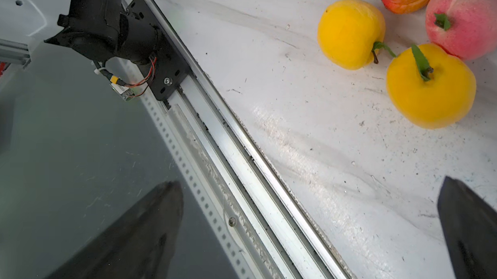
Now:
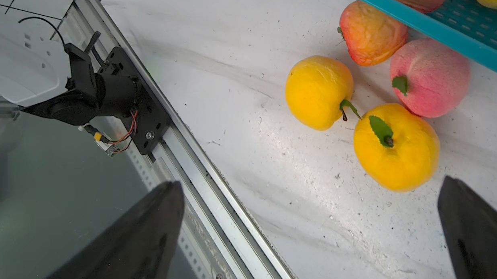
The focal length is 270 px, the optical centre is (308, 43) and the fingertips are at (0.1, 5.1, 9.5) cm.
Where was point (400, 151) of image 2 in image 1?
[438, 84]
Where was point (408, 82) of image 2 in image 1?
[448, 18]
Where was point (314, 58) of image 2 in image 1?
out of view
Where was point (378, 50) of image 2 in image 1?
out of view
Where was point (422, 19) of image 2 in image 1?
out of view
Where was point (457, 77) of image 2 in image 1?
out of view
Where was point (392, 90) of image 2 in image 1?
[425, 37]
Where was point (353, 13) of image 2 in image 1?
out of view
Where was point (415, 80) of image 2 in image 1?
[457, 15]
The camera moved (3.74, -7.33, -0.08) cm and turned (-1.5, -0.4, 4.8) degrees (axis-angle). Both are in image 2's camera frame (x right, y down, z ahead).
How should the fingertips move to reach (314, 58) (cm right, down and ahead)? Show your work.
In image 1: out of view, so can't triangulate
Estimated depth ≈ 29.9 cm
Right of the camera ≈ 0.6 cm
Down from the camera ≈ 1.5 cm
From the fingertips = (right, down, depth) - fingertips = (0.6, 1.5, 29.9) - (0.1, 5.1, 9.5) = (0.5, -3.6, 20.4) cm
Would closing now pinch that exact spot? no
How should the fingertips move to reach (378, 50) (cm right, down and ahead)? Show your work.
In image 1: out of view, so can't triangulate
Estimated depth ≈ 28.7 cm
Right of the camera = (x - centre x) · depth / focal length = (378 - 308) · 28.7 / 270 = 7.4 cm
Down from the camera = (y - centre y) · depth / focal length = (50 - 43) · 28.7 / 270 = 0.7 cm
From the fingertips = (right, down, depth) - fingertips = (7.4, 0.7, 28.7) - (0.1, 5.1, 9.5) = (7.3, -4.4, 19.2) cm
Would closing now pinch that exact spot? no
